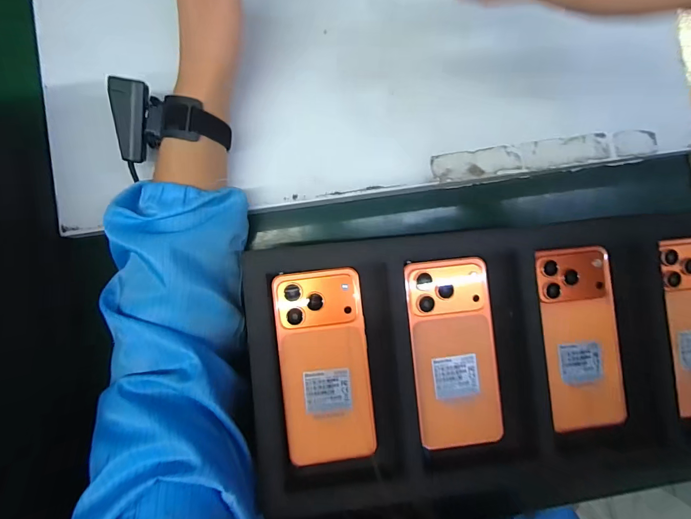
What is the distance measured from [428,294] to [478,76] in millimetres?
245

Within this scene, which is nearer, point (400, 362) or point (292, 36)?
point (400, 362)

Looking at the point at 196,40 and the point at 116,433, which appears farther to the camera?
the point at 196,40

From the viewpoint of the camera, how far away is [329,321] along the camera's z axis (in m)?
0.31

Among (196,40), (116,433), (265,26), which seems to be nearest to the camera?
(116,433)

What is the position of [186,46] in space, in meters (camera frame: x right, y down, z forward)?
(-0.137, -0.183, 0.305)

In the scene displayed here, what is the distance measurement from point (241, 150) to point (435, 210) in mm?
219

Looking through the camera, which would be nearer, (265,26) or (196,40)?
(196,40)

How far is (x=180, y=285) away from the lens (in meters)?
0.29

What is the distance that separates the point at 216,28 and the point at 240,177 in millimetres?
125

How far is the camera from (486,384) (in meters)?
0.32

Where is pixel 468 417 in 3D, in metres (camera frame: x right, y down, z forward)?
(0.109, 0.140, 0.314)

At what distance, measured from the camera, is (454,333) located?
12.47 inches

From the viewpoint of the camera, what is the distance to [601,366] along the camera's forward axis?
32.4cm

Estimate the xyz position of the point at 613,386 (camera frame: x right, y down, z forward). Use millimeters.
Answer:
(246, 117, 327)

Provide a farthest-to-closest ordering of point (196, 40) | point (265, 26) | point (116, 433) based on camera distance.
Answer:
point (265, 26) > point (196, 40) > point (116, 433)

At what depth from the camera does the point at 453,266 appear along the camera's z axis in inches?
12.56

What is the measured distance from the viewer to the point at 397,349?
301 millimetres

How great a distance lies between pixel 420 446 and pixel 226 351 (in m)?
0.19

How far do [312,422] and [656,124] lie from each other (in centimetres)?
47.9

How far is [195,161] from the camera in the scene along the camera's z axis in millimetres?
304

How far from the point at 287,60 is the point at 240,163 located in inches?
4.79

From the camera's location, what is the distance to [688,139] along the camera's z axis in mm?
399
